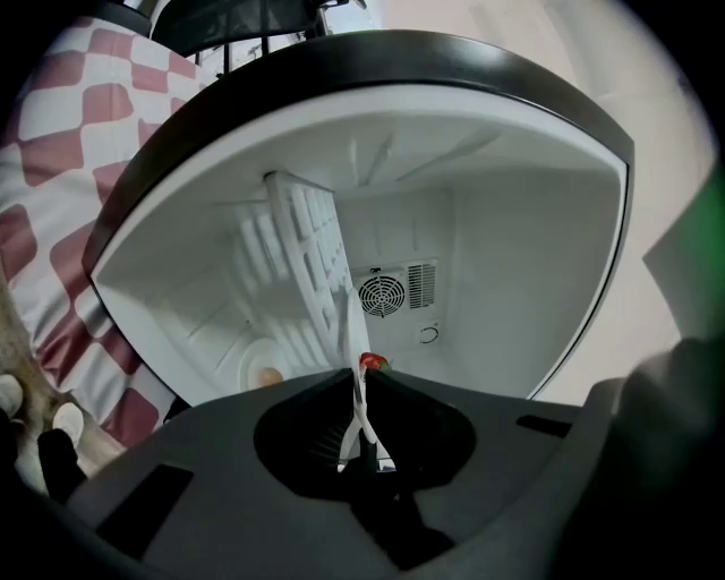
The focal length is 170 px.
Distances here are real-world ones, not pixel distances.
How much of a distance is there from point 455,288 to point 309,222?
0.256 meters

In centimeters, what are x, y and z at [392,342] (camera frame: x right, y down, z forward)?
(6.4, 11.4, 34.9)

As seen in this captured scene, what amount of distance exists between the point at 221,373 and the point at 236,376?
0.029 meters

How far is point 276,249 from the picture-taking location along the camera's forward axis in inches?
9.89

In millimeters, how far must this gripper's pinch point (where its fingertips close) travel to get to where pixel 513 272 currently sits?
167

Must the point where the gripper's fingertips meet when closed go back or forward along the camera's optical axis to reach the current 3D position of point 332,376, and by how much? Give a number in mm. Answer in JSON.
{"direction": "back", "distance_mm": 20}

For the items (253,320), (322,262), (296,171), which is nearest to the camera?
(296,171)

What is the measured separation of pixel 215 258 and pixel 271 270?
0.090 metres

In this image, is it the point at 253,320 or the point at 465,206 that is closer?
the point at 465,206

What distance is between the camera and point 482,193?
16.0 centimetres

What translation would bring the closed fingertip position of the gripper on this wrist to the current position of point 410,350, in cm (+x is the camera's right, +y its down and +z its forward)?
(10.0, 8.5, 25.2)

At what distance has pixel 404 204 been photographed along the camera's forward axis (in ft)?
0.723

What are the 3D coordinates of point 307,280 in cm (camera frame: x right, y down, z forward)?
(-2.8, -0.4, 8.7)

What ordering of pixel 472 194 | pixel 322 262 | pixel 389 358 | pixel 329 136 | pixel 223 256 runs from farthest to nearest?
1. pixel 389 358
2. pixel 223 256
3. pixel 472 194
4. pixel 322 262
5. pixel 329 136

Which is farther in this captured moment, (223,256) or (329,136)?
(223,256)

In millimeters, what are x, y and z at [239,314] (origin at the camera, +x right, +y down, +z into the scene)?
(-211, 44, 256)

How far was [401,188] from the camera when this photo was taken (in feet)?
0.676

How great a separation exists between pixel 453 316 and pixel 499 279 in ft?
0.464

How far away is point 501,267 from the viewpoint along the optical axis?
0.522 ft

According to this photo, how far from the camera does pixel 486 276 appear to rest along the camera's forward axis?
0.187m

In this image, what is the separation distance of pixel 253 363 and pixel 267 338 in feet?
0.212

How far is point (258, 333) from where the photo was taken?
293 mm

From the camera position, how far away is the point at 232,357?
0.222 m

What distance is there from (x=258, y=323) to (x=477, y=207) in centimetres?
40.1

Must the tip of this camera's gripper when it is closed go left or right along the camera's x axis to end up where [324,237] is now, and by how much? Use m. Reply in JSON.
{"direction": "left", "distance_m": 0.038}

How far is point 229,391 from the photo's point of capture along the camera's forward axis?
19.7 cm

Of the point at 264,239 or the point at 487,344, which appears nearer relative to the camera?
the point at 487,344
